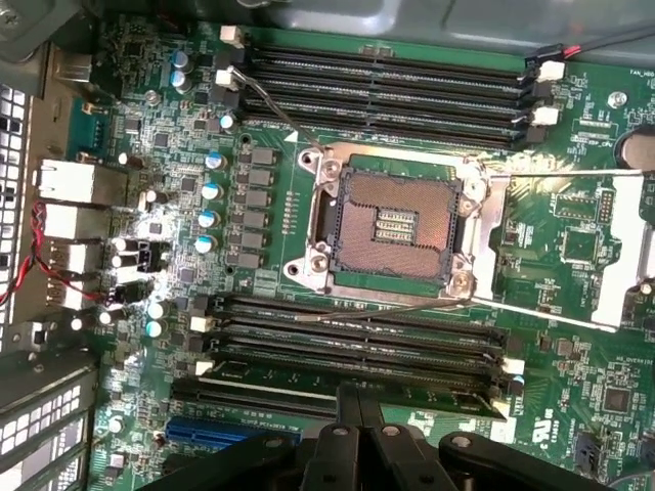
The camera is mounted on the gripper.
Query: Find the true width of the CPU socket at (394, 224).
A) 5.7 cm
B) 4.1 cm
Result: A
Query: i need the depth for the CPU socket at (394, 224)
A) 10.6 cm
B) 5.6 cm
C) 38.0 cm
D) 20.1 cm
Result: D
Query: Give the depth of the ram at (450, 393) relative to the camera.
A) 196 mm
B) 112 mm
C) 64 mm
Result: A
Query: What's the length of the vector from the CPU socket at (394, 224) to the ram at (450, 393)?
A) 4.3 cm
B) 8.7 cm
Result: B
